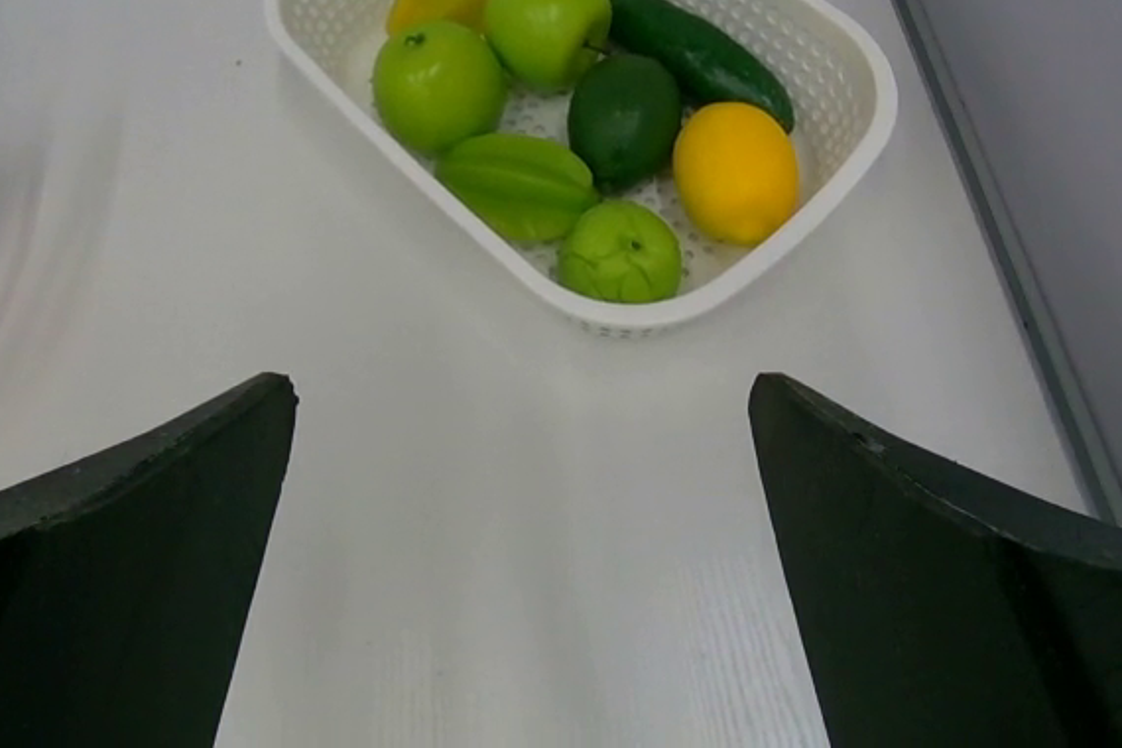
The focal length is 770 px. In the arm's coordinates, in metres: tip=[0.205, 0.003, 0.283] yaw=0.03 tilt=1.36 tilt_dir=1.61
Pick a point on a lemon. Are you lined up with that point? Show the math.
Lemon: at (733, 158)
Going straight down, the gripper lands at: (566, 574)
Error right in the image ≈ 0.096 m
Error up in the image ≈ 0.202 m
Image right, in the arm's axes = (cos(yaw), sin(yaw)) = (cos(0.03), sin(0.03)) = (1.000, 0.030)
Image up, in the arm's axes = (-sin(yaw), cos(yaw)) = (-0.030, 1.000)
Move = error right · image right + error up · image up = 0.096 · (1.000, 0.030) + 0.202 · (-0.030, 1.000) = (0.090, 0.205) m
Target = tip + move = (0.205, 0.003) + (0.090, 0.205) = (0.295, 0.208) m
Length of the move = √(0.090² + 0.205²) = 0.224 m
Lined up (within 0.02 m)? 0.224 ≥ 0.02, so no
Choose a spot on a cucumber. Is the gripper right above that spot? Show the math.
Cucumber: at (711, 67)
Going straight down, the gripper lands at: (566, 574)
Error right in the image ≈ 0.095 m
Error up in the image ≈ 0.280 m
Image right, in the arm's axes = (cos(yaw), sin(yaw)) = (cos(0.03), sin(0.03)) = (1.000, 0.030)
Image up, in the arm's axes = (-sin(yaw), cos(yaw)) = (-0.030, 1.000)
Move = error right · image right + error up · image up = 0.095 · (1.000, 0.030) + 0.280 · (-0.030, 1.000) = (0.087, 0.283) m
Target = tip + move = (0.205, 0.003) + (0.087, 0.283) = (0.292, 0.286) m
Length of the move = √(0.087² + 0.283²) = 0.296 m
Lined up (within 0.02 m)? 0.296 ≥ 0.02, so no
